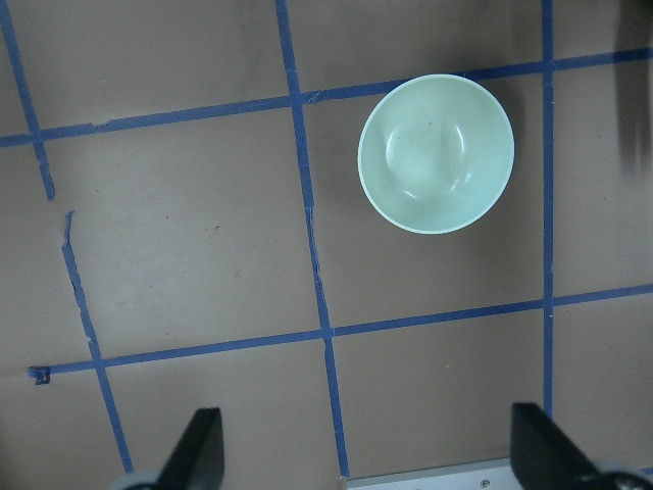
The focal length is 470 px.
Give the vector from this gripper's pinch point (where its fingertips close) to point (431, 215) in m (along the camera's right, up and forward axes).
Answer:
(0.085, 0.085, 0.287)

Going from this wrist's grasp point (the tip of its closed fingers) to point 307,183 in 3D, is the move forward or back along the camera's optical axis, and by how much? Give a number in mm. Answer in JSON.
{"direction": "forward", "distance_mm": 308}

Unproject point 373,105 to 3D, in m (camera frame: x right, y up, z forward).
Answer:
(0.043, 0.132, 0.451)

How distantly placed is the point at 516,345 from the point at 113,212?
1.465 feet

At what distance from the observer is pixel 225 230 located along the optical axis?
1.567ft

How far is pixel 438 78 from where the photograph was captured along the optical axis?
394mm

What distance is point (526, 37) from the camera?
43.9 centimetres

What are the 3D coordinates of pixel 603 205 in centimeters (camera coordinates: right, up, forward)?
(28.1, 4.0, 48.4)

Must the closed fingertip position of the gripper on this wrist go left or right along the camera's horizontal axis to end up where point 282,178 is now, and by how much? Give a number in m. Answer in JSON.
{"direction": "left", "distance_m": 0.057}

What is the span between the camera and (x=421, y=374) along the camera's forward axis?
52.8 cm

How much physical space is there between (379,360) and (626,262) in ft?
0.929

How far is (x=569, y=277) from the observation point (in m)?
0.503

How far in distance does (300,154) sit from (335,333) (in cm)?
19.3

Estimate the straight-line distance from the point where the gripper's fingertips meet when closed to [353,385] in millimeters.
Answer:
383

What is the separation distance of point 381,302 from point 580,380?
0.819ft

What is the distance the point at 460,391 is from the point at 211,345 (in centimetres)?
28.2

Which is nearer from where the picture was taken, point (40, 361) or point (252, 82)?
point (252, 82)

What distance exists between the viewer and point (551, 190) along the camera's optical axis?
0.478 metres

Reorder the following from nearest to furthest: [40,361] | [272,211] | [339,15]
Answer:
[339,15]
[272,211]
[40,361]

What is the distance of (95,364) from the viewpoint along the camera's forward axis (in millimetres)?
512

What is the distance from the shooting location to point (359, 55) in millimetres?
439

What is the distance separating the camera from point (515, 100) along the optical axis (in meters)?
0.454

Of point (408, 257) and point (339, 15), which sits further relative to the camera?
point (408, 257)

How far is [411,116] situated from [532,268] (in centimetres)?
20.6

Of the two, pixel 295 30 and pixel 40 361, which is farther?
pixel 40 361

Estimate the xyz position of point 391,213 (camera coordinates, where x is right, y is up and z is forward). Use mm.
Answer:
(57, 28, 432)

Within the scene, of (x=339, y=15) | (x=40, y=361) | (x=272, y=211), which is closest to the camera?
(x=339, y=15)
